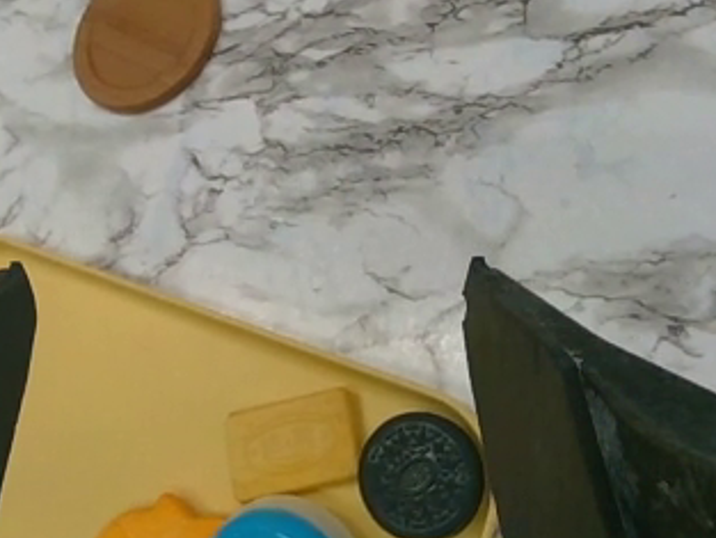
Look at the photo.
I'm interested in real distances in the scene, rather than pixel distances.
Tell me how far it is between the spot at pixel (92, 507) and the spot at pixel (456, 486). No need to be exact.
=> 169 millimeters.
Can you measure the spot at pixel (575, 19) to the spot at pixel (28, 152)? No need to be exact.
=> 291 millimeters.
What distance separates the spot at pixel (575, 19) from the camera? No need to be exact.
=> 371 millimeters.
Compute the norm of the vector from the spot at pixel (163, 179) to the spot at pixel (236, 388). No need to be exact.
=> 113 millimeters.
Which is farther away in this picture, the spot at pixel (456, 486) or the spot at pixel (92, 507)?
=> The spot at pixel (92, 507).
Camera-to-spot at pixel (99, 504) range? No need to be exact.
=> 399 millimeters.
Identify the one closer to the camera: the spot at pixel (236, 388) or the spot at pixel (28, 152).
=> The spot at pixel (236, 388).
